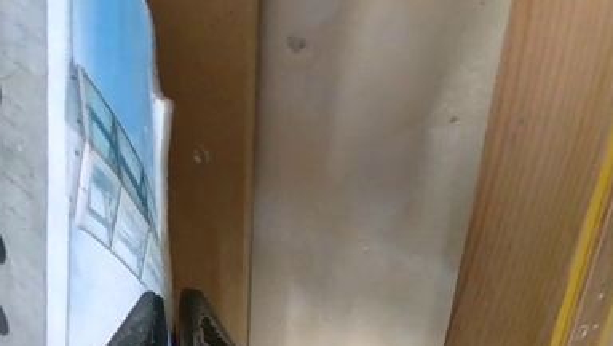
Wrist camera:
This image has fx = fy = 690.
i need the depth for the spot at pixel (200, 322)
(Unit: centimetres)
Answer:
Approx. 11.7 cm.
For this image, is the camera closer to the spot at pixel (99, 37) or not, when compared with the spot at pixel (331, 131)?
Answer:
No.
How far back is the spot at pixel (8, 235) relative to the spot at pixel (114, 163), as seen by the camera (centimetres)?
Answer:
Approx. 4.3 cm.
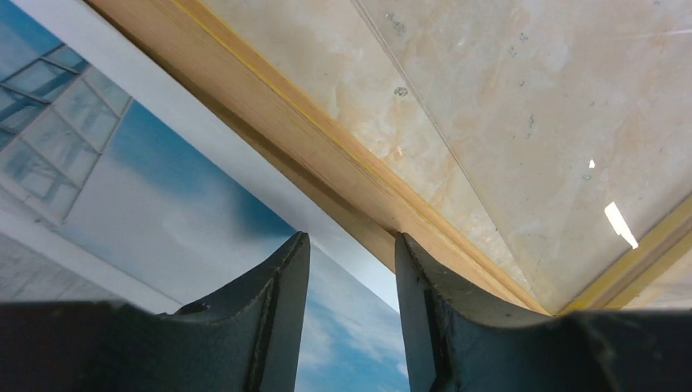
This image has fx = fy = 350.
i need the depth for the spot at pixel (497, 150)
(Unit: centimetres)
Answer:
Approx. 16.7 cm.
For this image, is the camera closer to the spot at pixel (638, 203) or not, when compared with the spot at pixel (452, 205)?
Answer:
No.
